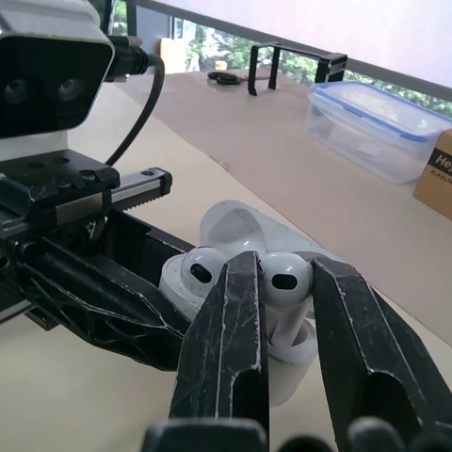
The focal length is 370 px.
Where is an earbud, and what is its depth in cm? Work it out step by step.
Position in the image: (201, 264)
Endpoints: (189, 291), (211, 247)
Size in pixels = √((211 − 189)² + (291 − 247)²) = 49 px
Physical size ≈ 1.4 cm
Depth = focal length × physical size / size in pixels = 370 × 1.4 / 49 = 10.6 cm
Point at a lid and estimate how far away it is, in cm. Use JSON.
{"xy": [415, 122], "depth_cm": 47.6}
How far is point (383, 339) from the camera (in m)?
0.065
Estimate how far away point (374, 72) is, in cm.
83.4
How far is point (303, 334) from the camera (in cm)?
10.8
